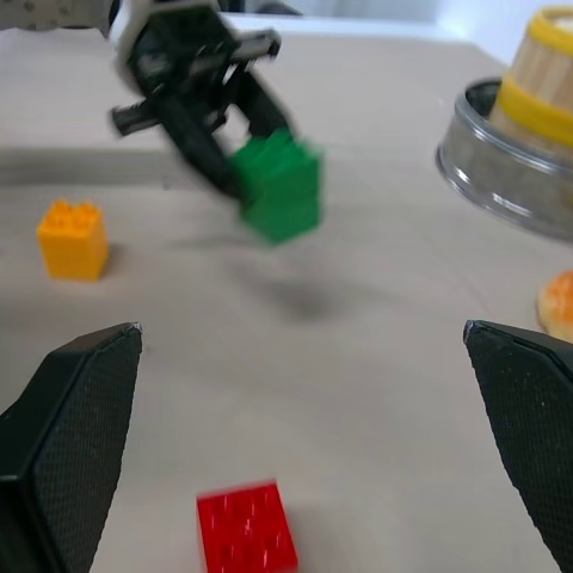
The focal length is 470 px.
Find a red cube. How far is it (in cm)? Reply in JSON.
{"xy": [245, 530], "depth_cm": 15.8}
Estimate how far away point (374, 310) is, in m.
0.29
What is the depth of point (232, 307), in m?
0.28
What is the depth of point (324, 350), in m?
0.26
